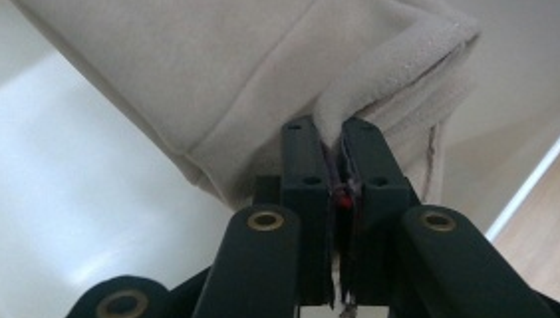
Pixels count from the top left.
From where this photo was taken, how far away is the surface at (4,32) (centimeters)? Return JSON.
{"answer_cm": 25.2}
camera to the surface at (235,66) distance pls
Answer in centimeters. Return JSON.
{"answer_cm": 13.9}
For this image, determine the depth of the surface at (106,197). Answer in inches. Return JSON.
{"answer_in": 8.5}
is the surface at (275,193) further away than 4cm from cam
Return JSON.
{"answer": true}
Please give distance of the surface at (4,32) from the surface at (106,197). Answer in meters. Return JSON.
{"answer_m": 0.126}
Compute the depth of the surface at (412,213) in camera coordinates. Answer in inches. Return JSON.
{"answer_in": 3.0}
